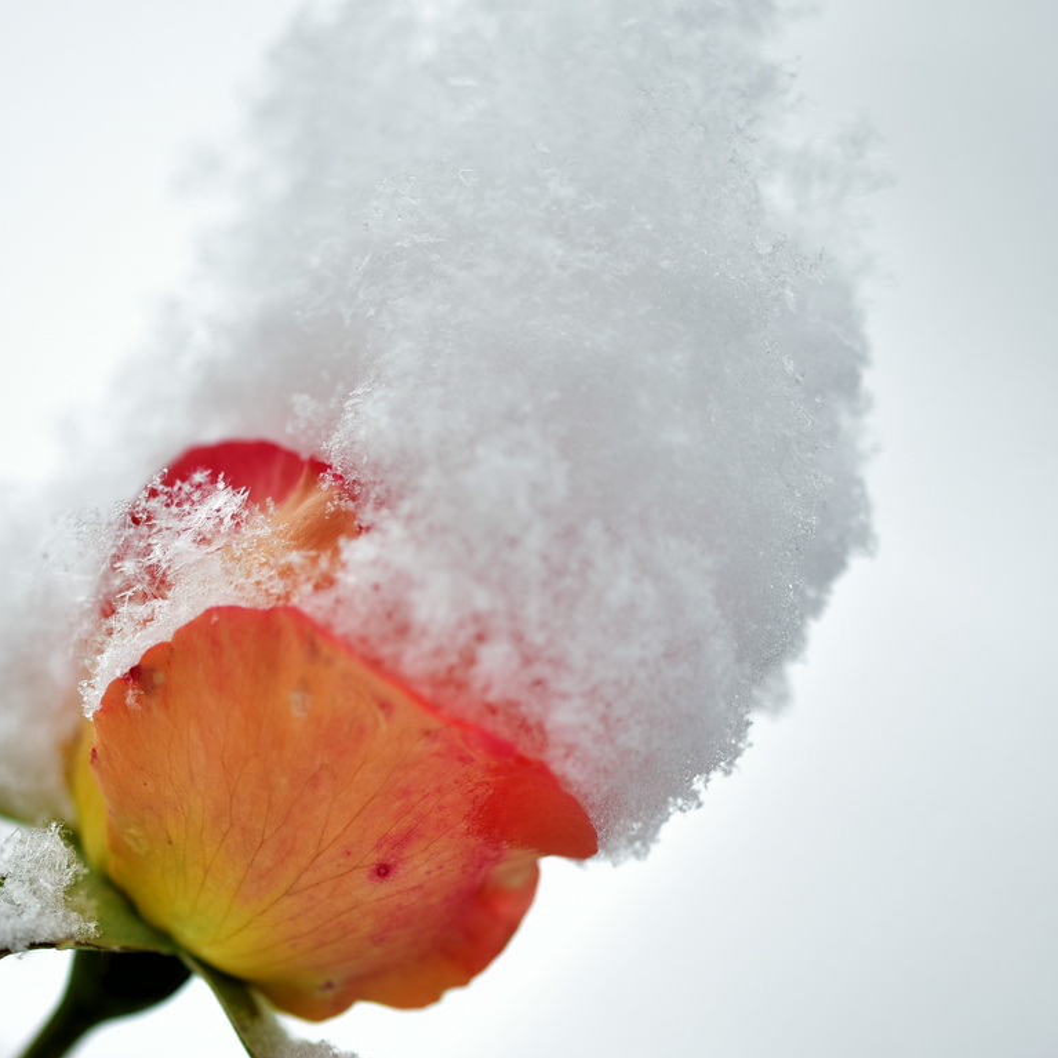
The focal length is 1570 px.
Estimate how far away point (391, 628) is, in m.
0.085
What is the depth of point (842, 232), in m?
0.101
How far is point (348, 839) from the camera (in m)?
0.096
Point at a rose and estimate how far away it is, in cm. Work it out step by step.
Location: (302, 774)
Endpoints: (142, 501), (436, 997)
Size in pixels = √((436 − 142)² + (997 − 501)²) = 577 px
Real size ≈ 3.5 cm
Depth = focal length × real size ÷ size in pixels = 1570 × 3.5 ÷ 577 = 9.5 cm
